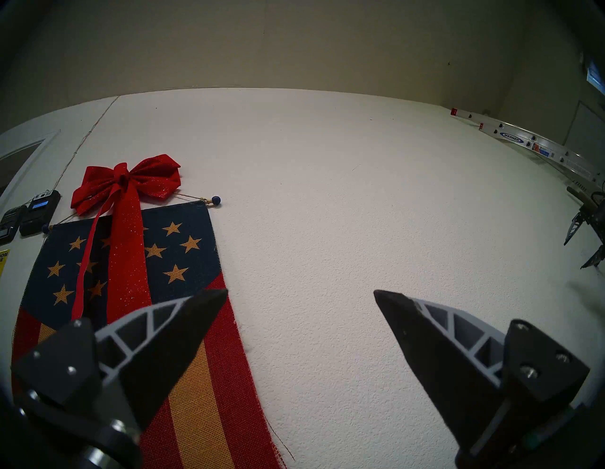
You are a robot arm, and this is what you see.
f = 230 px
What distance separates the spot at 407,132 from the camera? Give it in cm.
Roughly 116.6 centimetres
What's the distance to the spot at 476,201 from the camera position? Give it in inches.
Roughly 26.9 inches
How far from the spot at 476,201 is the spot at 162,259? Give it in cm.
Roughly 86.9 centimetres
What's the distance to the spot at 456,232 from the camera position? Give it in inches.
Roughly 21.2 inches
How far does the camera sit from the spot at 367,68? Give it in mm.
Roughly 1761 millimetres
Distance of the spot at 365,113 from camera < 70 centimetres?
No
